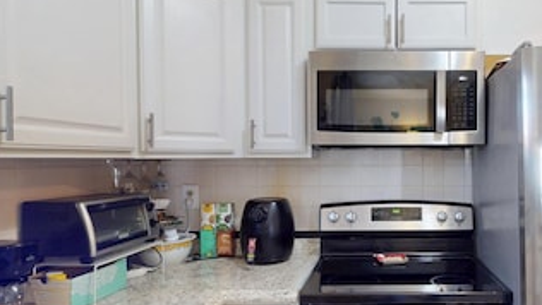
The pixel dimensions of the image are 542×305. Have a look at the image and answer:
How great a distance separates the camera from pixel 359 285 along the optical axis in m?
1.64

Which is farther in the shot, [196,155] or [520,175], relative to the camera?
[196,155]

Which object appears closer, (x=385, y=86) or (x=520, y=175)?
(x=520, y=175)

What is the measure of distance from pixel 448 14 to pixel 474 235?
1.02 meters

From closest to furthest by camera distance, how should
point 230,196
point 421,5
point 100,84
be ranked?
point 100,84, point 421,5, point 230,196

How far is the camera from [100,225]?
164 centimetres

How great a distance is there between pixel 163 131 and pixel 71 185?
0.47 meters

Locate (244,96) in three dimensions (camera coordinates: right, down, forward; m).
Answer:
(-0.09, -0.23, 1.93)

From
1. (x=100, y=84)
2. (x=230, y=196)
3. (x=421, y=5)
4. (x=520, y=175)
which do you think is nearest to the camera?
(x=520, y=175)

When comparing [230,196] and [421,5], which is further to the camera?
[230,196]

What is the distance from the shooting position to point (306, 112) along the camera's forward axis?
74.2 inches

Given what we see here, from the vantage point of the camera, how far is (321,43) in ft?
6.13

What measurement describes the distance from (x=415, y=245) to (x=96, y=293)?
4.20ft

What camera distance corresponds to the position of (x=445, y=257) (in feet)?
6.19

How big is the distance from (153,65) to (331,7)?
2.45ft

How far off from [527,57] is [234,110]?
1167 mm

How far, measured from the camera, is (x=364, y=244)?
201 cm

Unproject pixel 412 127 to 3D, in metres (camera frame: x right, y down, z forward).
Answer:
(0.58, -0.10, 1.67)

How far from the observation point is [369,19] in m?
1.83

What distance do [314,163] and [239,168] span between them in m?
0.38

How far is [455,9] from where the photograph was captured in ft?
5.68

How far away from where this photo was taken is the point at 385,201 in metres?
2.01

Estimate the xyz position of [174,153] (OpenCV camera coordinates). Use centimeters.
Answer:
(-34, 1, 179)
